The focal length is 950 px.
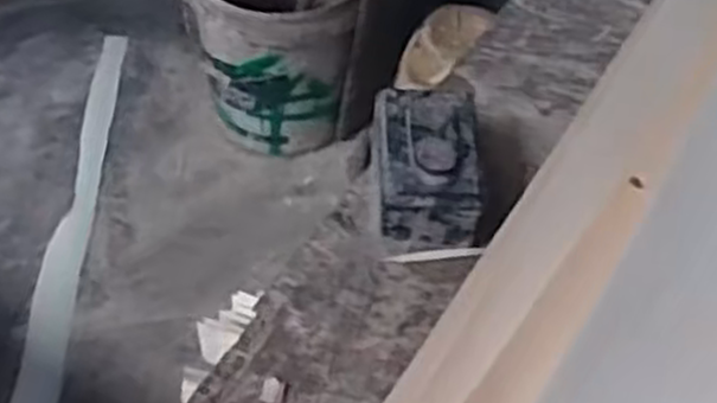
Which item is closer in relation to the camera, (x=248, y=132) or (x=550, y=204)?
(x=550, y=204)

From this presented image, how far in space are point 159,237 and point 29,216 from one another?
0.224 meters

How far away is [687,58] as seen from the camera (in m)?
0.677

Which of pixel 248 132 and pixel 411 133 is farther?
pixel 248 132

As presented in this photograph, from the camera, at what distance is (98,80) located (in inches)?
72.25

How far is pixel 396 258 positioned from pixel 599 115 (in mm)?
185

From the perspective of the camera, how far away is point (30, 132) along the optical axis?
176.6 cm

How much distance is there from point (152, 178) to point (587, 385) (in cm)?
139.0

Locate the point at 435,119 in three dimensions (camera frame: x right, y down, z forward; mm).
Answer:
(57, -60, 688)

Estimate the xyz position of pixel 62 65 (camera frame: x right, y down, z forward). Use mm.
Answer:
(-562, -259, 1838)

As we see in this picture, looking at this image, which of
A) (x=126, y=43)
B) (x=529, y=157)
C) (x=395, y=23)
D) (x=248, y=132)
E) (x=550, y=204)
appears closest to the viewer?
(x=550, y=204)

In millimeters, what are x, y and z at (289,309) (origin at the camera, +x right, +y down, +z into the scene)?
(-47, 75, 666)

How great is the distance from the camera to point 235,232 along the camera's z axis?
1703mm

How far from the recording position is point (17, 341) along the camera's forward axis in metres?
1.529

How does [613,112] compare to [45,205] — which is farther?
[45,205]

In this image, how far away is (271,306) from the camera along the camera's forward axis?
670 mm

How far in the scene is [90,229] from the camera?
5.434ft

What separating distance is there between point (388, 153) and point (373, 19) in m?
0.894

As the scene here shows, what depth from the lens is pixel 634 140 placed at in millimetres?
652

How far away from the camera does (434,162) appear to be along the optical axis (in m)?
0.666

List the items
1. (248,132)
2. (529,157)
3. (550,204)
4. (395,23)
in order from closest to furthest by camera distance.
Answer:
(550,204)
(529,157)
(395,23)
(248,132)

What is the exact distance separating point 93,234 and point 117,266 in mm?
76

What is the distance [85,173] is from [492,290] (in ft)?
4.047
